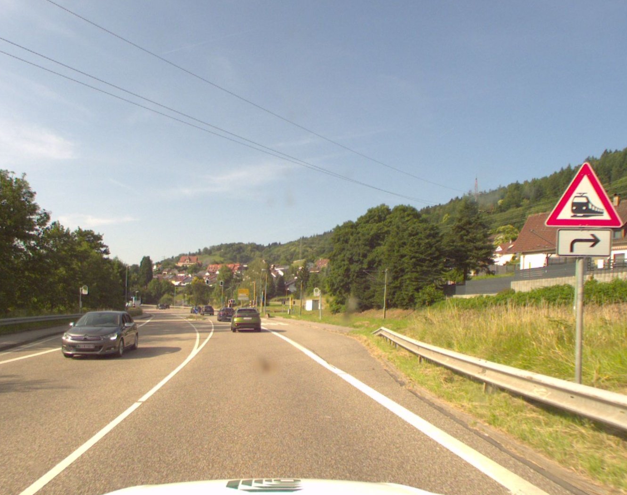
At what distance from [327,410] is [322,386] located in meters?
2.07

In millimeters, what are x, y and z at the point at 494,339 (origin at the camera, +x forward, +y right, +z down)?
(11634, 4343, 2265)

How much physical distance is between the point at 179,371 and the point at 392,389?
512cm

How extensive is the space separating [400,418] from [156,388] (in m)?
4.65

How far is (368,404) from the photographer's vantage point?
23.0ft

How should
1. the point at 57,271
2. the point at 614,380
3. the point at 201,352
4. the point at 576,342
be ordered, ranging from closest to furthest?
the point at 614,380 → the point at 576,342 → the point at 201,352 → the point at 57,271

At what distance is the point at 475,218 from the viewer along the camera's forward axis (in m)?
74.1

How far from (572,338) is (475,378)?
2.38 m

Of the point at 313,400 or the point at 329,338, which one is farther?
the point at 329,338

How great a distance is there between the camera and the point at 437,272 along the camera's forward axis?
66.7m

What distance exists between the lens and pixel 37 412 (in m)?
6.10

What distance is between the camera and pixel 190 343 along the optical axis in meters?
18.4

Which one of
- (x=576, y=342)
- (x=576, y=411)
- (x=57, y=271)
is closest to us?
(x=576, y=411)

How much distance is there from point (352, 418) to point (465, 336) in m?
8.55

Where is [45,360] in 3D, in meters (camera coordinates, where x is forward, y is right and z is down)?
(12.31, -7.93, 3.26)

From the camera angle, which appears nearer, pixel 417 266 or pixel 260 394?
pixel 260 394

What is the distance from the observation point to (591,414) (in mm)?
4549

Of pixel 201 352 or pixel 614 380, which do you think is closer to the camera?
pixel 614 380

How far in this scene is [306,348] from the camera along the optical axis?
16387mm

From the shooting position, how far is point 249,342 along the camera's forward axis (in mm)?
18806

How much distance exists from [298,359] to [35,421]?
8.24 meters

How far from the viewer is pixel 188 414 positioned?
6215 millimetres

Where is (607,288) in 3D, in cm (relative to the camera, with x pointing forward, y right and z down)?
(3797, 2213, 335)
